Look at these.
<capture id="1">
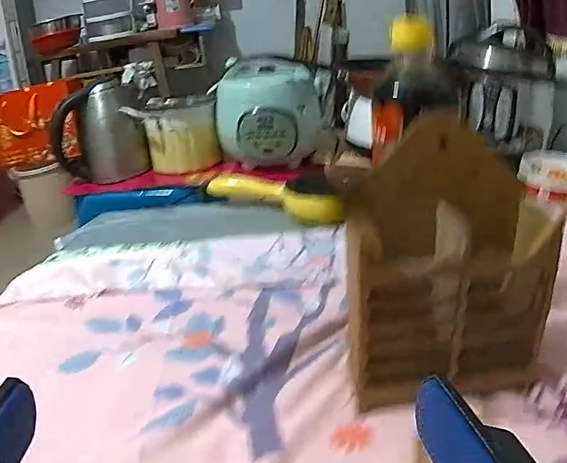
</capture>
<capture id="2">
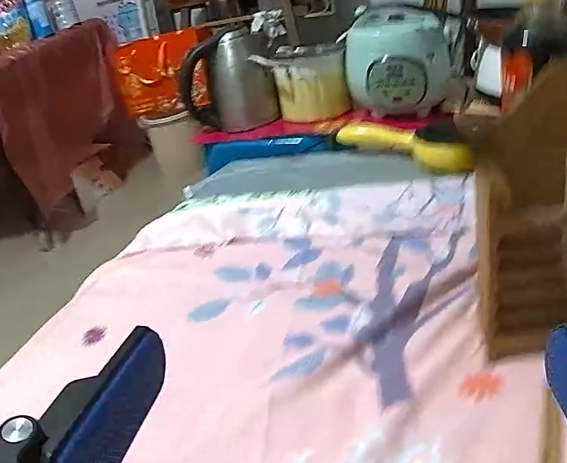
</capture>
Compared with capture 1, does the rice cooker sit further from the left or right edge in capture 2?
Left
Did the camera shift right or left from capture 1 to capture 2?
Left
